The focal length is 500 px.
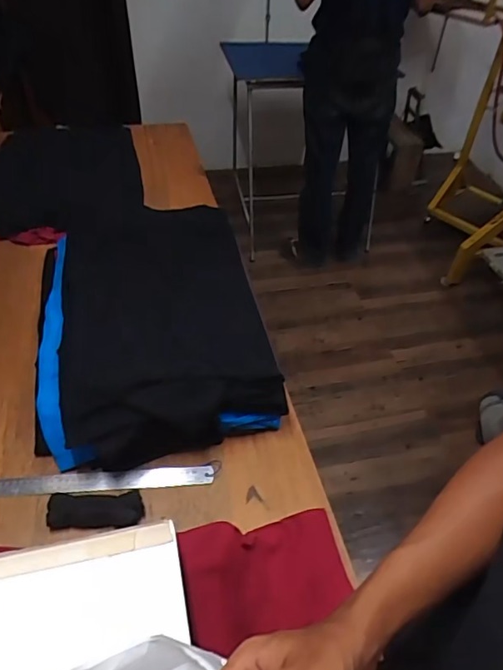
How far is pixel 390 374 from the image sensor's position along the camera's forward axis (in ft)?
6.48

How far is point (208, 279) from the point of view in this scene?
39.87 inches

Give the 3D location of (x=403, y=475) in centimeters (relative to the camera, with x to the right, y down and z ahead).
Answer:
(51.4, 47.7, 166.1)

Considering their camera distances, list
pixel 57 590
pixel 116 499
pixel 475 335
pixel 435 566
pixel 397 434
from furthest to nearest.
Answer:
pixel 475 335, pixel 397 434, pixel 116 499, pixel 57 590, pixel 435 566

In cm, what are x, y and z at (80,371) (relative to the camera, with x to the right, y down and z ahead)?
(-27.5, 5.9, 80.8)

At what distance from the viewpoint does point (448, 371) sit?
6.531 feet

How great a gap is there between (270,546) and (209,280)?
0.53 m

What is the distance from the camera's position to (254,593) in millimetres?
641

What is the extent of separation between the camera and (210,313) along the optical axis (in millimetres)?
976

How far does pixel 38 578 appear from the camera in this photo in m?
0.51

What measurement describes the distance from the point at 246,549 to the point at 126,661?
0.26 m

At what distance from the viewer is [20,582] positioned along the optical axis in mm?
503

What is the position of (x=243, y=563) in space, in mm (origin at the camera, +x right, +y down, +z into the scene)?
(-10, 304, 659)

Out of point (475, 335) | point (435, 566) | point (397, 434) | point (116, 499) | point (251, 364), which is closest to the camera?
point (435, 566)

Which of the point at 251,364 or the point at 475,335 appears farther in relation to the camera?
the point at 475,335

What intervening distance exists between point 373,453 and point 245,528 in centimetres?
108.7

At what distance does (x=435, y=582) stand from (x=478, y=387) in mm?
1722

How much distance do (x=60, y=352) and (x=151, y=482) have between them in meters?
0.27

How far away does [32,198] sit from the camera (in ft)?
4.16

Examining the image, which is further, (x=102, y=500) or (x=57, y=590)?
(x=102, y=500)

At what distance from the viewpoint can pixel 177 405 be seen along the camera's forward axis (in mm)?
736

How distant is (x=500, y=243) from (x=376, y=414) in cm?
118.3

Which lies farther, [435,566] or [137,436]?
[137,436]
